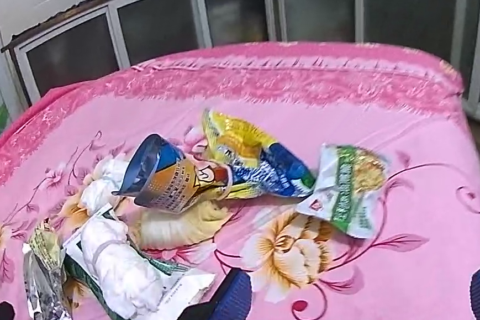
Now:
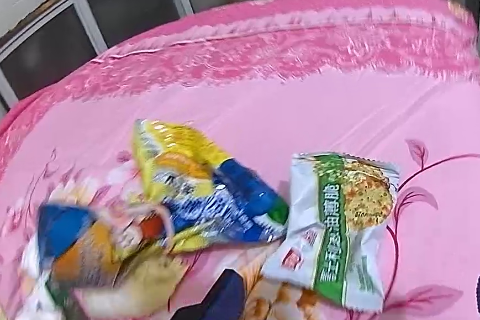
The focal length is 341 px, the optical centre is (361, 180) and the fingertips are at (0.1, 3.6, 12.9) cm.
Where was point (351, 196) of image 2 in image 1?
[358, 172]
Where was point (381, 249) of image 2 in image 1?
[375, 208]
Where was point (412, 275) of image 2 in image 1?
[395, 227]
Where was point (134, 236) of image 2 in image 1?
[209, 175]
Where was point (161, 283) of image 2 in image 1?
[212, 220]
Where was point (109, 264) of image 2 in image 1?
[190, 187]
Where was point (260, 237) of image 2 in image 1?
[292, 195]
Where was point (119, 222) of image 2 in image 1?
[200, 164]
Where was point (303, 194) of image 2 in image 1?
[328, 166]
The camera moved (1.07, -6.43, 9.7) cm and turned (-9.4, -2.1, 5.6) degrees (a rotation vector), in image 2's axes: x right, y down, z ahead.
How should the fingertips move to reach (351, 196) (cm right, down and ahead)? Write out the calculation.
Match in image 1: (358, 172)
Lens distortion: small
With the camera's turn undone = (358, 172) rotated by (9.4, 2.1, -5.6) degrees = (367, 115)
Disparity in y = 115 - 196 = -81 px
Pixels from centre = 115 - 180 = -65 px
Depth = (focal length * move down - pixels from centre * move ahead) / disparity = (341 * (-6.43) - (-65) * 9.7) / (-81) = (-2192.63 - (-630.5)) / (-81) = -1562.13 / (-81) = 19.3 cm
Right of the camera = (x - centre x) * depth / focal length = (351 - 361) * 19.3 / 341 = -0.6 cm
Down from the camera = (y - centre y) * depth / focal length = (196 - 180) * 19.3 / 341 = 0.9 cm
Offset = (right, down, depth) - fingertips = (-0.6, 0.9, 19.3) - (0.1, 3.6, 12.9) = (-0.7, -2.7, 6.4) cm
Between the fingers? no
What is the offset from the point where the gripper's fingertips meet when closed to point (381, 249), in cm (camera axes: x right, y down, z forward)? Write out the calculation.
Match in image 1: (375, 208)
Lens distortion: small
With the camera's turn undone = (375, 208) rotated by (9.4, 2.1, -5.6) degrees = (387, 150)
Disparity in y = 150 - 249 = -99 px
Pixels from centre = 150 - 180 = -30 px
Depth = (focal length * move down - pixels from centre * move ahead) / disparity = (341 * (-6.43) - (-30) * 9.7) / (-99) = (-2192.63 - (-291)) / (-99) = -1901.63 / (-99) = 19.2 cm
Right of the camera = (x - centre x) * depth / focal length = (381 - 361) * 19.2 / 341 = 1.1 cm
Down from the camera = (y - centre y) * depth / focal length = (249 - 180) * 19.2 / 341 = 3.9 cm
Offset = (right, down, depth) - fingertips = (1.1, 3.9, 19.2) - (0.1, 3.6, 12.9) = (1.0, 0.3, 6.3) cm
Between the fingers? no
